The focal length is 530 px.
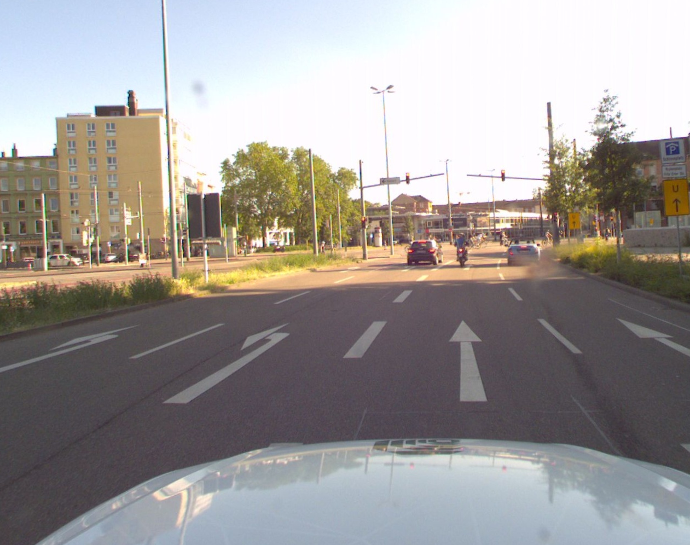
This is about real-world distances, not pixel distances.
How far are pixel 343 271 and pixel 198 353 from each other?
18161 mm

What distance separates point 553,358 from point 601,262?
44.8 ft

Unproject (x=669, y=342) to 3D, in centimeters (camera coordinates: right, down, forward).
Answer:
(454, 98, 696)

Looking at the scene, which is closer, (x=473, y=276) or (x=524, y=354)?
(x=524, y=354)

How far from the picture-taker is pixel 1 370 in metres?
7.49

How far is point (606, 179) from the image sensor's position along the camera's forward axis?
686 inches

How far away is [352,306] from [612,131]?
12114 mm

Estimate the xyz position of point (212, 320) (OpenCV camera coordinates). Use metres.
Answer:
(-2.59, 0.93, 11.19)

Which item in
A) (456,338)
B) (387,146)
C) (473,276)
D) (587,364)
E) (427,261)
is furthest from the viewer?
(387,146)

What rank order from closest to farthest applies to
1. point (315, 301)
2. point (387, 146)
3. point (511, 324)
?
point (511, 324) → point (315, 301) → point (387, 146)

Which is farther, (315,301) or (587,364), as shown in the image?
(315,301)

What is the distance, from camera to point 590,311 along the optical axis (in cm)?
1021

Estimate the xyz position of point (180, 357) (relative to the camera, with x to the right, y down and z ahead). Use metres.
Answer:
(-2.20, 1.14, 7.75)

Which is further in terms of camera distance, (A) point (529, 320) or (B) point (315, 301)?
(B) point (315, 301)

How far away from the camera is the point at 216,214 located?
19840 mm

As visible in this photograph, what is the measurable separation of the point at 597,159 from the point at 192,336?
14.8 meters

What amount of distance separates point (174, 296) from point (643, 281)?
1270cm

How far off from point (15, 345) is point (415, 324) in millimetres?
6500

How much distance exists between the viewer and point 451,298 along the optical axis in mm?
13281

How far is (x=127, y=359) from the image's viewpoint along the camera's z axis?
7.73 m

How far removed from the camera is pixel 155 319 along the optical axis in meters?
11.7

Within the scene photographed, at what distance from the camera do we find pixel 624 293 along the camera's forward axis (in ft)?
42.6

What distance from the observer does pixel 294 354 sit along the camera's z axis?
749 cm
